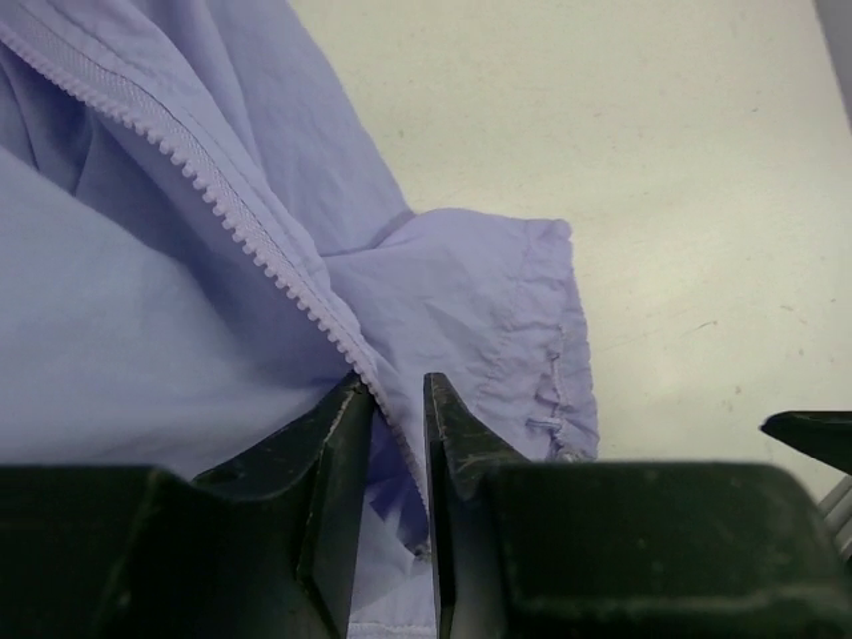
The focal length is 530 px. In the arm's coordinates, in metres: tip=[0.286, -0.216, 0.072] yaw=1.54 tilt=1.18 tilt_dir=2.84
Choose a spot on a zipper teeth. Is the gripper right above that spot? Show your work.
Zipper teeth: at (84, 93)
Where the gripper would land: (383, 385)
Gap right in the image ≈ -0.084 m
Gap up in the image ≈ 0.071 m
Image right, in the arm's axes = (cos(yaw), sin(yaw)) = (cos(1.54), sin(1.54)) = (0.031, 1.000)
Image up, in the arm's axes = (-sin(yaw), cos(yaw)) = (-1.000, 0.031)
Move = gap right × image right + gap up × image up = -0.084 × (0.031, 1.000) + 0.071 × (-1.000, 0.031) = (-0.074, -0.082) m
New position = tip + move = (0.286, -0.216) + (-0.074, -0.082) = (0.212, -0.298) m
Length of the move = √((-0.074)² + (-0.082)²) = 0.110 m
Lined up (within 0.02 m)? 0.110 ≥ 0.02, so no
